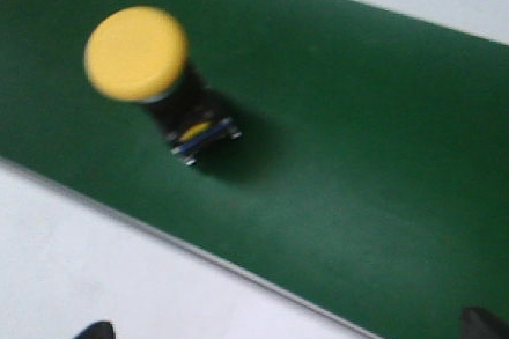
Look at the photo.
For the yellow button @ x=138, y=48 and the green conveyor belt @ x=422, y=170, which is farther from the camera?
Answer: the green conveyor belt
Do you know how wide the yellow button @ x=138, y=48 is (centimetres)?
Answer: 3.6 centimetres
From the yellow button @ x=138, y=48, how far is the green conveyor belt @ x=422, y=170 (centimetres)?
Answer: 13.1 centimetres
